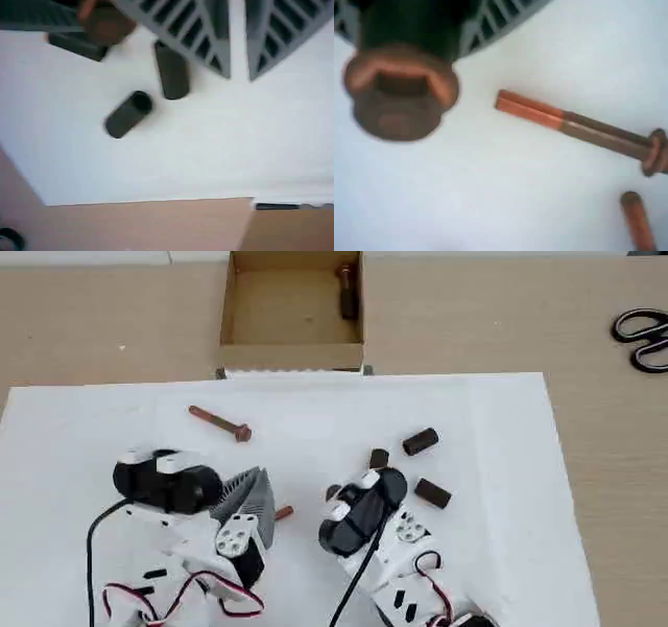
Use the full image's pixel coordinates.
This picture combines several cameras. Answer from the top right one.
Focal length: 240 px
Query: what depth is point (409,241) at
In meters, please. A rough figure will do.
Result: 0.18 meters
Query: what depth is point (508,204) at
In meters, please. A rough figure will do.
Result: 0.21 meters
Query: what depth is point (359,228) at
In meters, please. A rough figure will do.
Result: 0.18 meters
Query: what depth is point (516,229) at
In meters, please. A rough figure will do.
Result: 0.20 meters
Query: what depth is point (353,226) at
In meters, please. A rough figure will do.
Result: 0.18 meters
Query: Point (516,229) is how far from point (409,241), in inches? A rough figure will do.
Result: 3 inches
